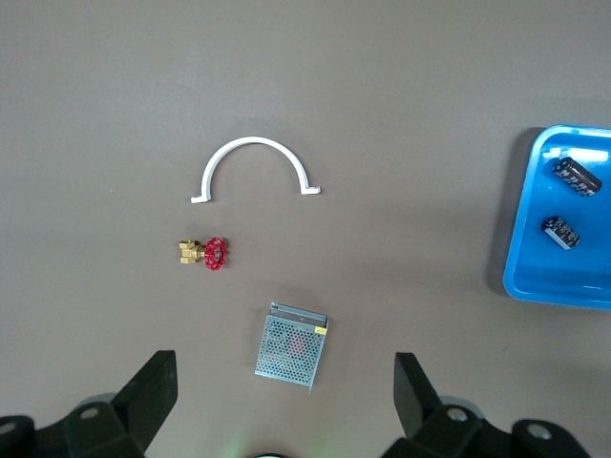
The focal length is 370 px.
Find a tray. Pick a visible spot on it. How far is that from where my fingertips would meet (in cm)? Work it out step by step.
Where the fingertips would meet: at (285, 373), depth ~ 16.4 cm
Tray: at (534, 277), depth ~ 58.6 cm
Ahead = object depth - fingertip depth = 58.6 - 16.4 = 42.2 cm
Right of the fingertips ~ 37.0 cm
Down from the fingertips ~ 0.8 cm
Straight-line distance = sqrt(ahead**2 + right**2 + down**2) = sqrt(42.2**2 + 37.0**2 + 0.8**2) = 56.1 cm
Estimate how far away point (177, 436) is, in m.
0.683
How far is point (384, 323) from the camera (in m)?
0.618
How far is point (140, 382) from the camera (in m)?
0.123
